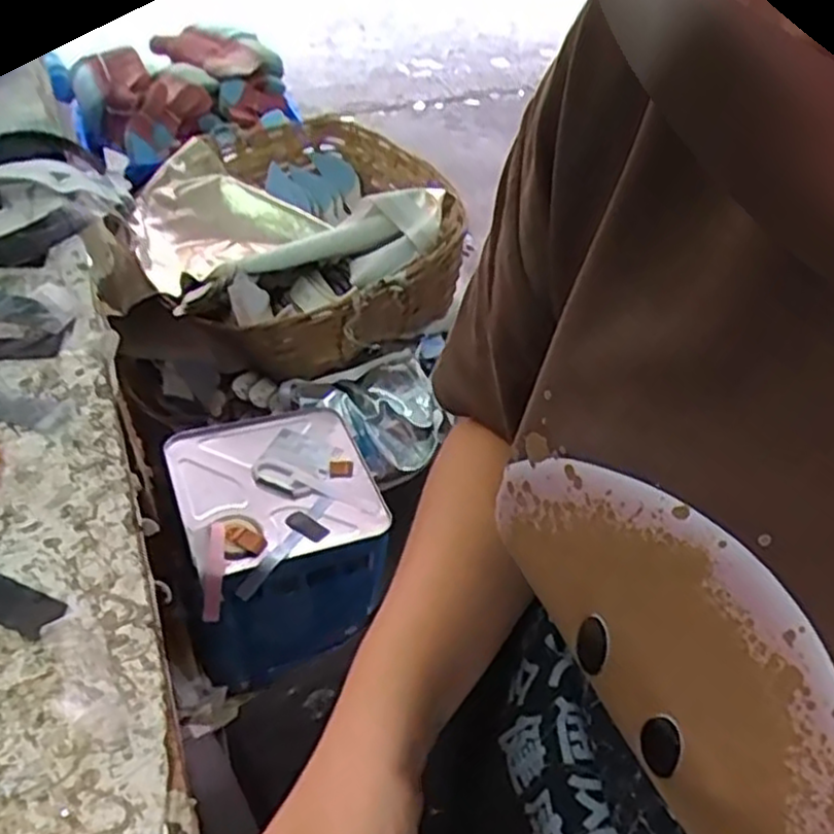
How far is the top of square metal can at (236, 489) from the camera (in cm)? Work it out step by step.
Edge pixels: (177, 505), (369, 470)
Physical span ≈ 26.2 cm
Apparent span = √((369 − 177)² + (505 − 470)²) = 195 px
Focal length ≈ 780 px
Depth = focal length × physical span / apparent span = 780 × 26.2 / 195 = 104.8 cm
